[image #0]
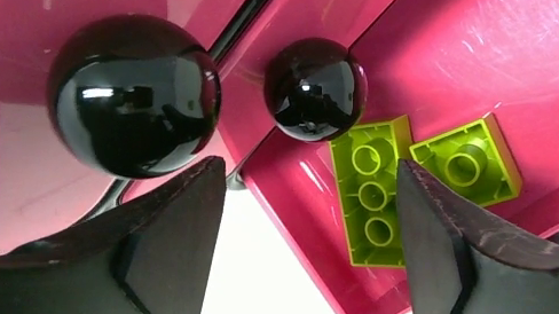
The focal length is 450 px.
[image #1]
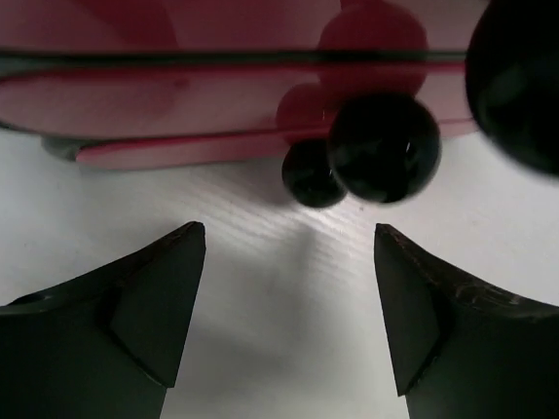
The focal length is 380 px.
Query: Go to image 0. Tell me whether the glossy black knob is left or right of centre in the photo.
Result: Left
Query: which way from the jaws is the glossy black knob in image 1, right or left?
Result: Right
